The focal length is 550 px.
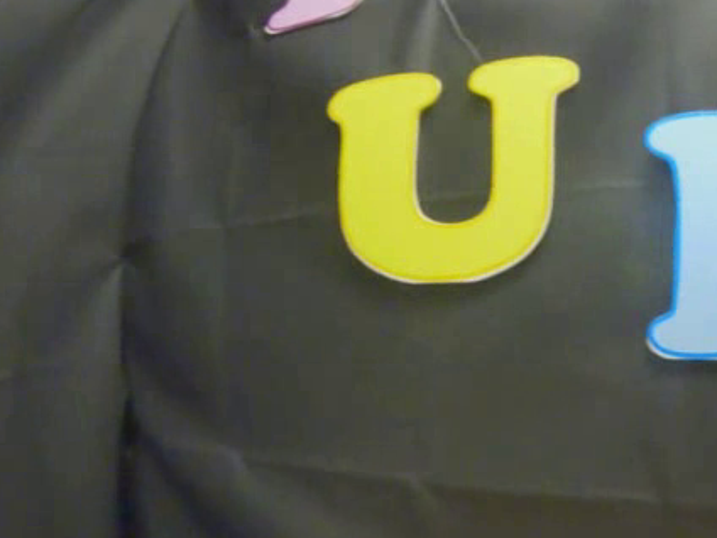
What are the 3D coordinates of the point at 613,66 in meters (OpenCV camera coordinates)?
(0.291, -0.311, 0.607)

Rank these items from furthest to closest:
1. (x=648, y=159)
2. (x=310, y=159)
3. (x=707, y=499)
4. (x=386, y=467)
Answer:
(x=310, y=159) → (x=386, y=467) → (x=648, y=159) → (x=707, y=499)

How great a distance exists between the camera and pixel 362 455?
2.282 feet

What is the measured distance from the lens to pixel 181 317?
88.6 cm

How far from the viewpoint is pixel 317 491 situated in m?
0.724

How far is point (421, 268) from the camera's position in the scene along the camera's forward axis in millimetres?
692

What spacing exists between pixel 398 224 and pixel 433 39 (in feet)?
1.052

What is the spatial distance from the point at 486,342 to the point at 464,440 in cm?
14.2

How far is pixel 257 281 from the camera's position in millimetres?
819

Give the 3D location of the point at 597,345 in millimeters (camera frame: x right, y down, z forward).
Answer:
(273, 99, 569)

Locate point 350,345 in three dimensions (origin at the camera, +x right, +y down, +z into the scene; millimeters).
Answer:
(-12, 114, 727)

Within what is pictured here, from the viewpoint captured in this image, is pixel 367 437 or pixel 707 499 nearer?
pixel 707 499

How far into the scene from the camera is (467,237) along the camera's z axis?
0.669 m

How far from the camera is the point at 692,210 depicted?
0.534 meters

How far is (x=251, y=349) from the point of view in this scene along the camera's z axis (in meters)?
0.808

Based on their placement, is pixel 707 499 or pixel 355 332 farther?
pixel 355 332

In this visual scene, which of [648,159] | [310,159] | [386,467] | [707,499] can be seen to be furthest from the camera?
[310,159]

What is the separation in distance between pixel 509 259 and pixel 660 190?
20.6cm

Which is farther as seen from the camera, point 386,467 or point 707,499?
point 386,467

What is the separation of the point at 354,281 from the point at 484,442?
29.4 centimetres

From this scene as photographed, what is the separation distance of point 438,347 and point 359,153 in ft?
1.076

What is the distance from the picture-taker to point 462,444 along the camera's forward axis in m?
0.631

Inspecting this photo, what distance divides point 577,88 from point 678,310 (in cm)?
35.1
